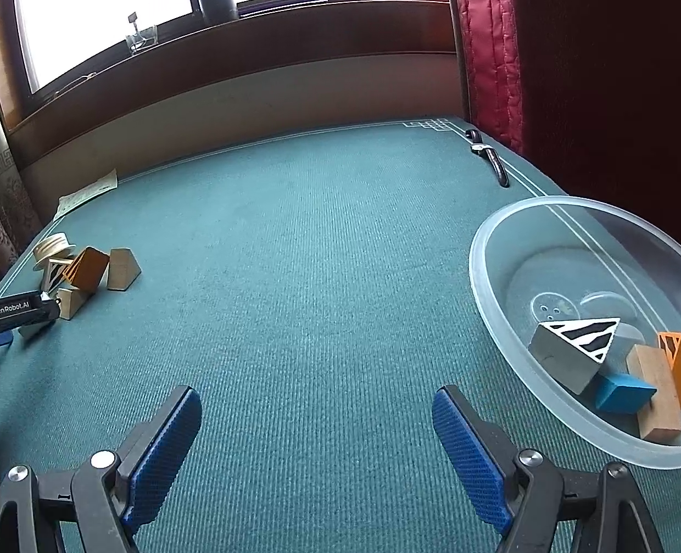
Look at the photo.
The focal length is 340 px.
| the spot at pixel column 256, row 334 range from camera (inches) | 8.2 |
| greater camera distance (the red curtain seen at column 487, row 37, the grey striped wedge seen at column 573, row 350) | red curtain |
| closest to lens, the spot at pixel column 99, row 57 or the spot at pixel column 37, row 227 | spot at pixel column 99, row 57 |
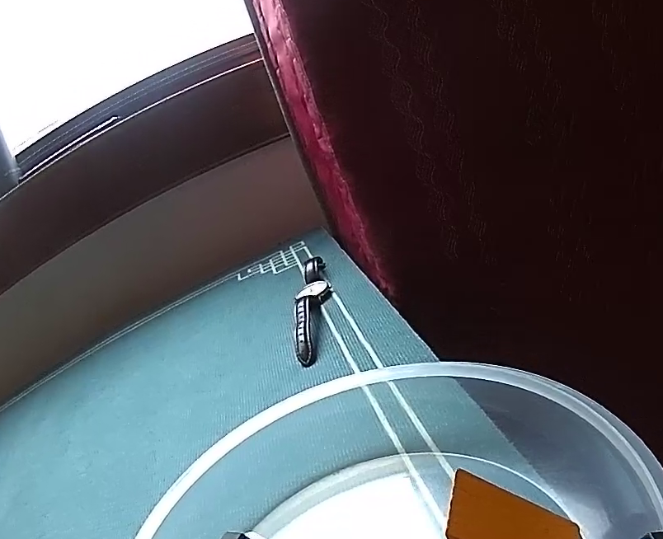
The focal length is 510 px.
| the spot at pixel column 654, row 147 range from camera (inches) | 17.2 |
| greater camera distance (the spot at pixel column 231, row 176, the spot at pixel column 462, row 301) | spot at pixel column 231, row 176 |
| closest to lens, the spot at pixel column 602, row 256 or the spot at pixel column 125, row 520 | spot at pixel column 125, row 520 |
